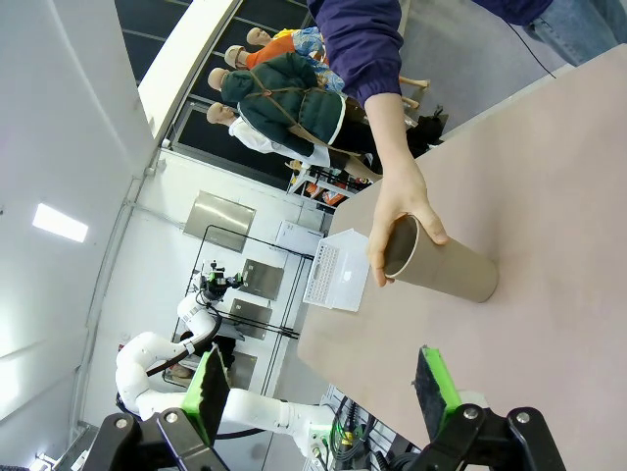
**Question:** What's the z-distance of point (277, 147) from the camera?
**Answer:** 2.355 meters.

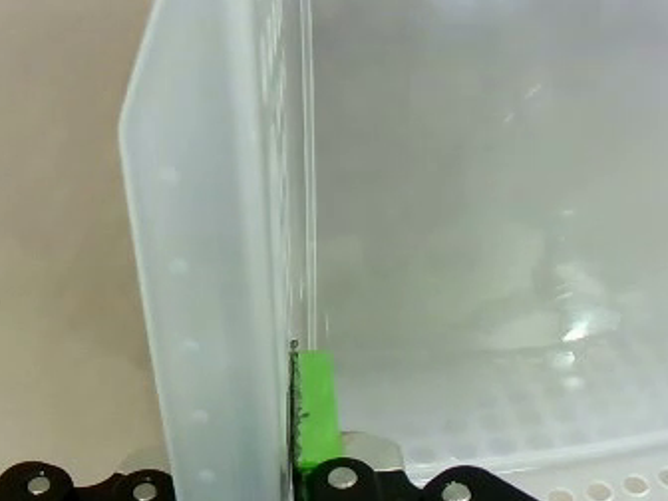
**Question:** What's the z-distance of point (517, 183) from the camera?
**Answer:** 0.184 meters.

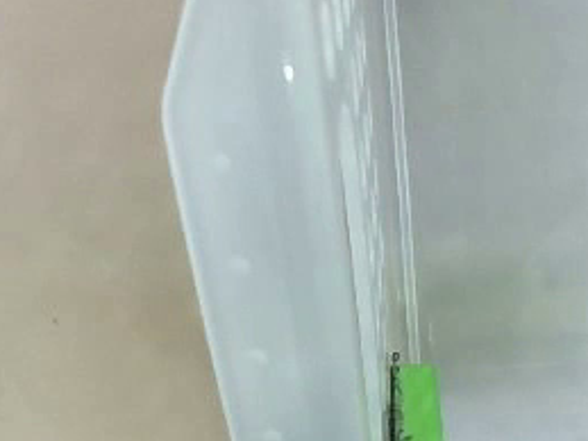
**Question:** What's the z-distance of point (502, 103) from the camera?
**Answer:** 0.165 meters.

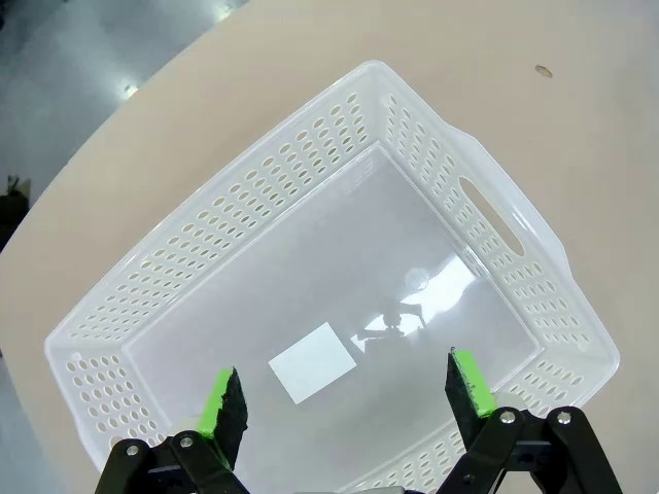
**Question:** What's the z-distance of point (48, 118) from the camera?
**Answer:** 1.438 meters.

